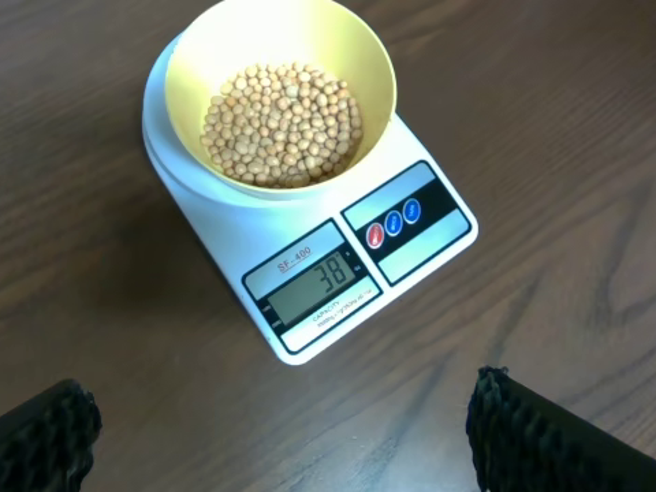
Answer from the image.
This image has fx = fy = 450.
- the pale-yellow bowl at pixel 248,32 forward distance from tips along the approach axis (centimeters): 21.7
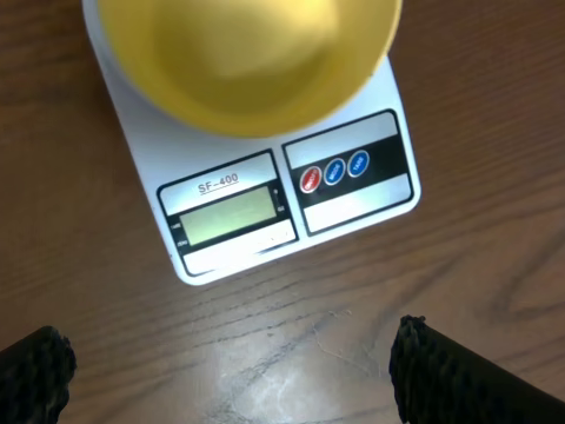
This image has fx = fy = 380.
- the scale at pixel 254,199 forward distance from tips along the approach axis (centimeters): 12.7
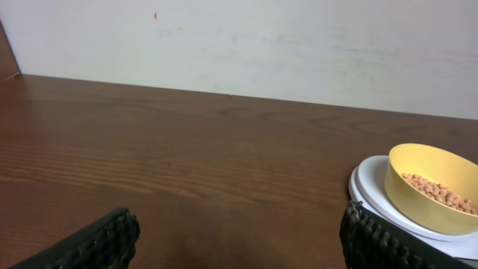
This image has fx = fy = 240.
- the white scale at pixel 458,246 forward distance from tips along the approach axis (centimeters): 11.3
